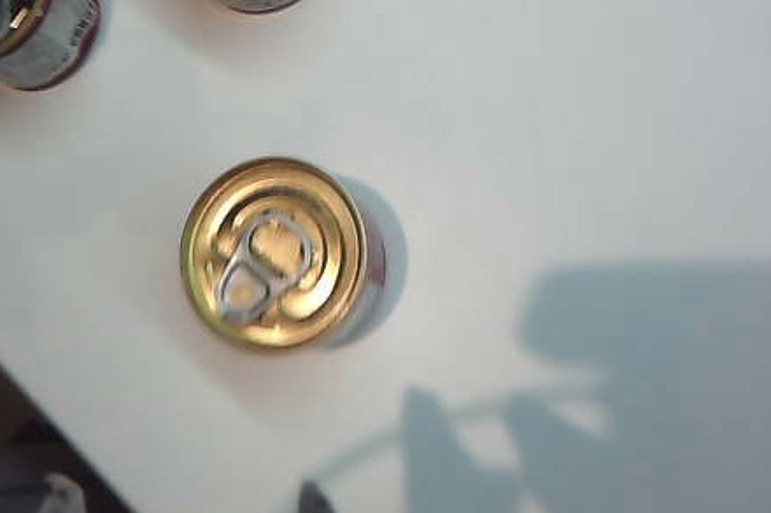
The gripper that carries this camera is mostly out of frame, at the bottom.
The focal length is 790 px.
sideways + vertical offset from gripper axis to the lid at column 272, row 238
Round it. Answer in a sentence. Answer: The sideways and vertical offset from the gripper's axis to the lid at column 272, row 238 is 0.01 m right and 0.05 m down.
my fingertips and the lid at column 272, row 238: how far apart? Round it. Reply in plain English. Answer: Straight-line range from the fingertips to the lid at column 272, row 238: 0.13 m.
